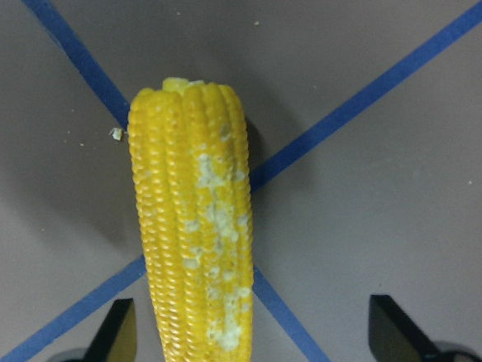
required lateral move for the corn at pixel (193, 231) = left
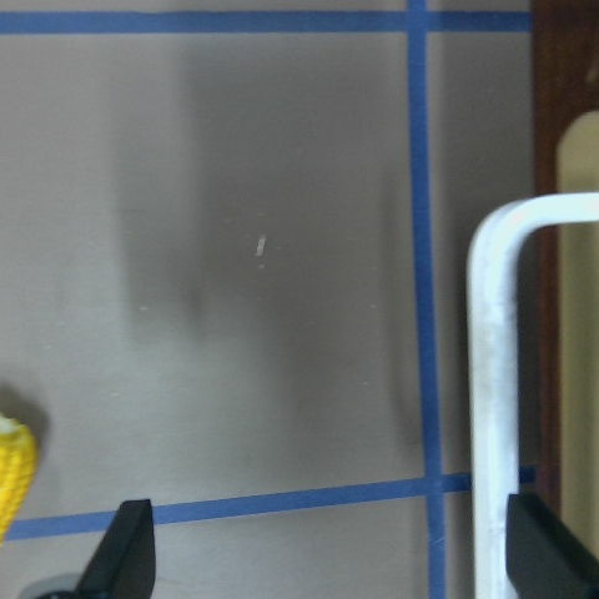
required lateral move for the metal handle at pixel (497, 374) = right
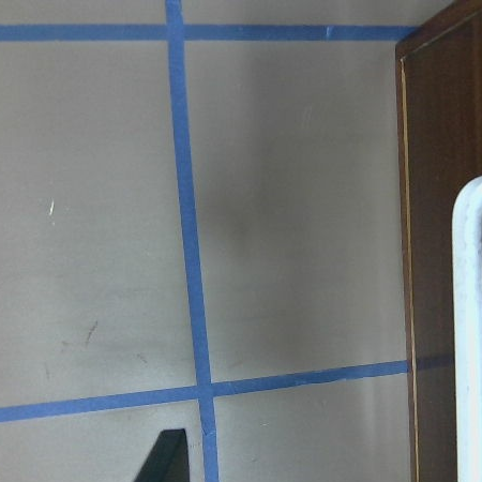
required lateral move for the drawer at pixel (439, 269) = right
